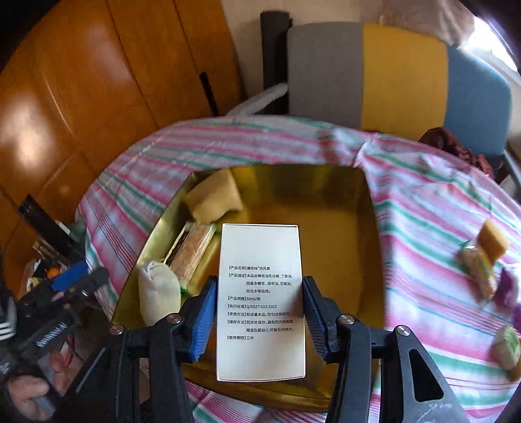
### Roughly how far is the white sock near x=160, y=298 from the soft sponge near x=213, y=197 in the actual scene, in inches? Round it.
Close to 6 inches.

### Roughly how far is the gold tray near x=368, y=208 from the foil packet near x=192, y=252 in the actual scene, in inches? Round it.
Close to 9 inches.

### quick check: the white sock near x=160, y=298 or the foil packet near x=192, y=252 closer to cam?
The nearer one is the white sock.

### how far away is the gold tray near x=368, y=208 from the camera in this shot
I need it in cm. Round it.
21 centimeters or so.

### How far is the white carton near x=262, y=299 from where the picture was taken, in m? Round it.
Roughly 0.11 meters from the viewpoint.

